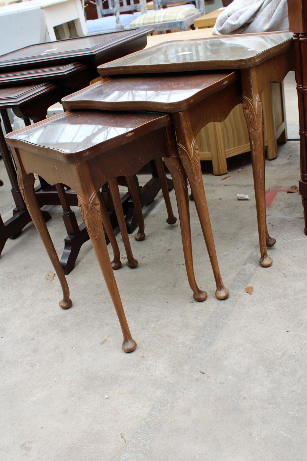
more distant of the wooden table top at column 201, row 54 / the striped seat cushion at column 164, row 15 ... striped seat cushion
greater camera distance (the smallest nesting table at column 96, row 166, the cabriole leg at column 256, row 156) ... cabriole leg
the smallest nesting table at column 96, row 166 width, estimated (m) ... 0.4
